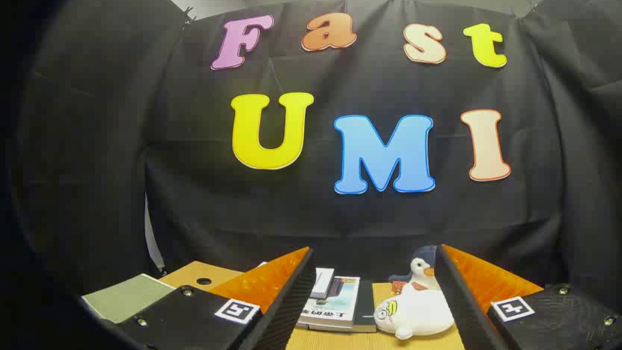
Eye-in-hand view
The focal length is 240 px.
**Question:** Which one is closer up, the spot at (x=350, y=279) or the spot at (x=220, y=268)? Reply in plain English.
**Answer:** Weighing the spot at (x=350, y=279) against the spot at (x=220, y=268) for camera distance, the nearer is the spot at (x=350, y=279).

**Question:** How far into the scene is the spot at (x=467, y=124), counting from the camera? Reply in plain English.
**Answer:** The spot at (x=467, y=124) has a depth from the camera of 65.2 cm.

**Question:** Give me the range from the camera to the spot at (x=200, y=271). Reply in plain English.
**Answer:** The depth of the spot at (x=200, y=271) is 74.2 cm.

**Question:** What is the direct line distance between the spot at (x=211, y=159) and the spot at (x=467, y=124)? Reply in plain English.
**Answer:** The spot at (x=467, y=124) lies at a distance from the spot at (x=211, y=159) of about 91.2 cm.

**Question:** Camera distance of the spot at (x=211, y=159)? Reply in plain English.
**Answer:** The spot at (x=211, y=159) has a depth from the camera of 84.4 cm.

